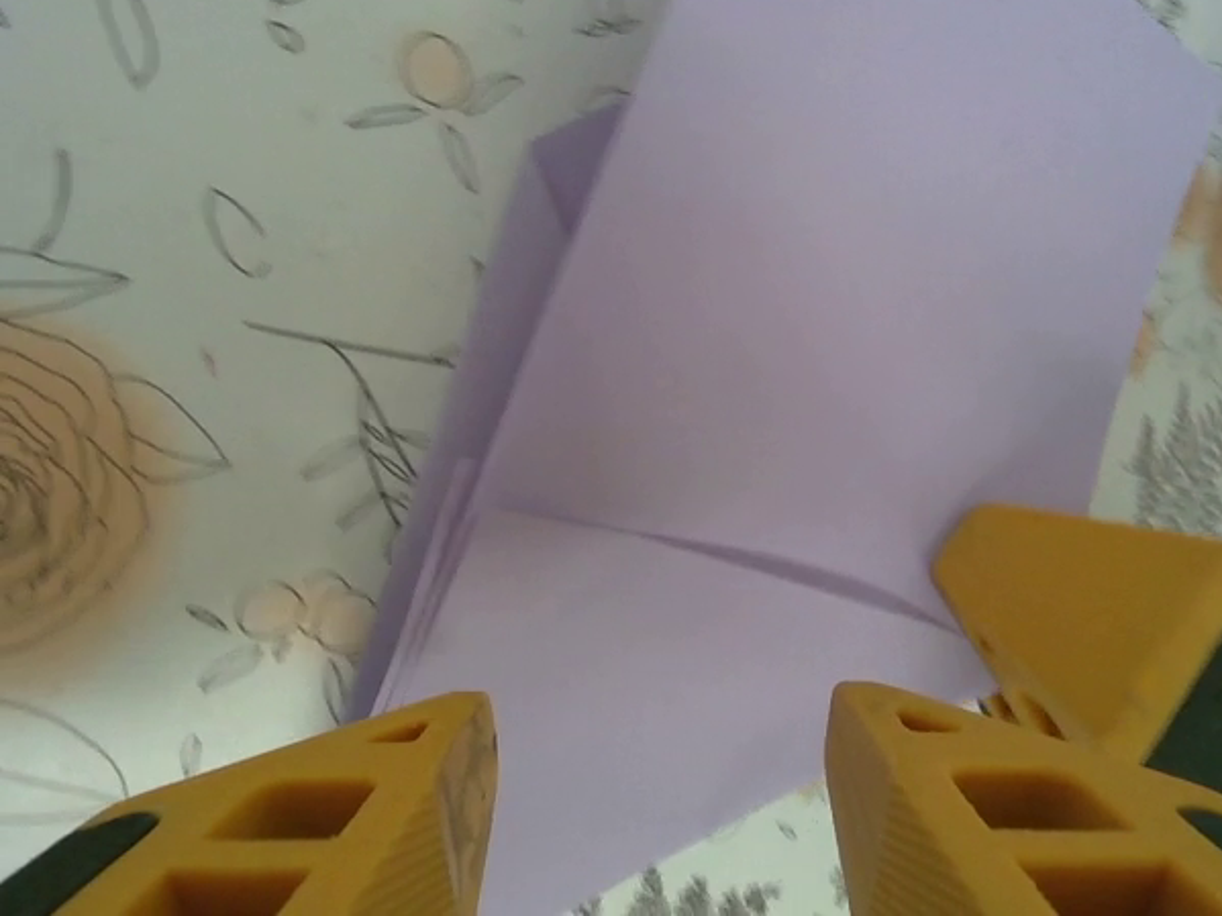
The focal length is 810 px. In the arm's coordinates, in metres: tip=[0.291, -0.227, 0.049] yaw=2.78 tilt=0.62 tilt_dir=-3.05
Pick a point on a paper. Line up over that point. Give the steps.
Paper: pixel (659, 680)
Going straight down, the gripper lands at: (535, 620)
Error right in the picture ≈ 0.019 m
Error up in the picture ≈ -0.012 m
Picture right, in the arm's axes = (cos(yaw), sin(yaw)) = (cos(2.78), sin(2.78)) = (-0.935, 0.354)
Picture up, in the arm's axes = (-sin(yaw), cos(yaw)) = (-0.354, -0.935)
Move = error right × picture right + error up × picture up = 0.019 × (-0.935, 0.354) + (-0.012) × (-0.354, -0.935) = (-0.014, 0.018) m
New position = tip + move = (0.291, -0.227) + (-0.014, 0.018) = (0.277, -0.209) m
Distance to move = √((-0.014)² + 0.018²) = 0.023 m
Lined up before the move (within 0.02 m)? 0.023 ≥ 0.02, so no
